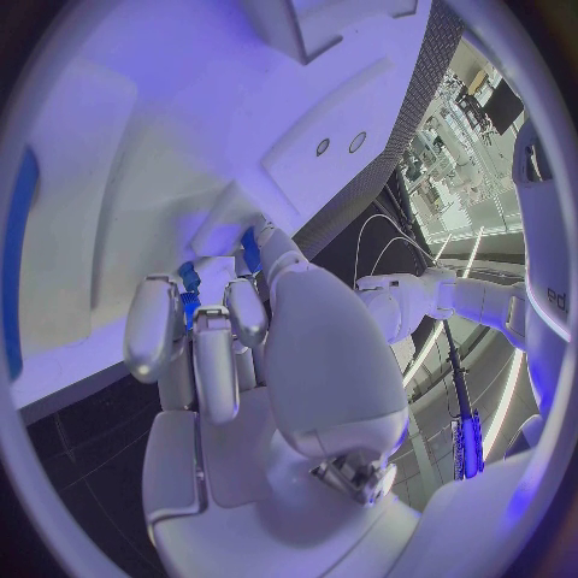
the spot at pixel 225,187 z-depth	3 in
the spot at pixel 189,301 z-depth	4 in
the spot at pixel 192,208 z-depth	3 in
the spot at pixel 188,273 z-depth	5 in
